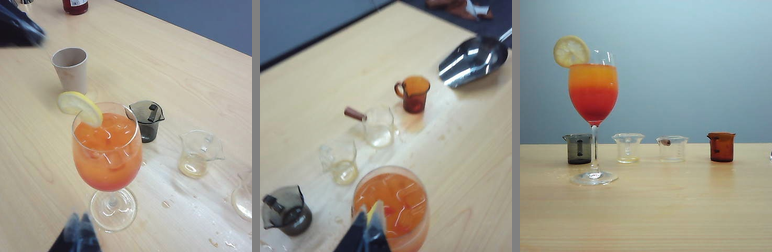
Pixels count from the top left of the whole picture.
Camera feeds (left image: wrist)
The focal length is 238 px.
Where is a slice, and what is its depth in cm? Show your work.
Location: (80, 107)
Edges: (58, 96), (102, 117)
Span in pixels = √((102 − 58)² + (117 − 96)²) = 49 px
True span ≈ 4.8 cm
Distance = focal length × true span / span in pixels = 238 × 4.8 / 49 = 23.3 cm
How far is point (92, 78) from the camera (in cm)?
60.3
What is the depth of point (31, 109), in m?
0.542
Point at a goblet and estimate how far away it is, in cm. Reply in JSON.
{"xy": [108, 152], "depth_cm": 22.1}
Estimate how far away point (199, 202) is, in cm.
37.8
